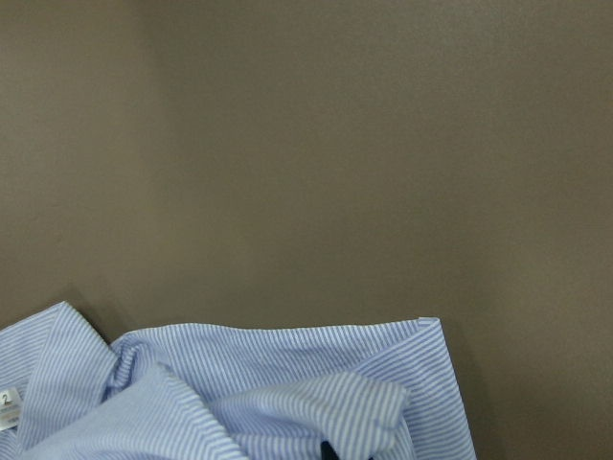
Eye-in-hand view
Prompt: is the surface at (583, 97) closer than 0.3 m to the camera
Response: yes

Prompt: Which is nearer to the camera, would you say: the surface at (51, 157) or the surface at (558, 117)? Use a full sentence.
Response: Looking at the surface at (51, 157) and the surface at (558, 117), the camera sits closer to the surface at (558, 117).

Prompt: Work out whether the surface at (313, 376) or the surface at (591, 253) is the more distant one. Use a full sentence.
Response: Of the surface at (313, 376) and the surface at (591, 253), the one with the larger depth is the surface at (313, 376).

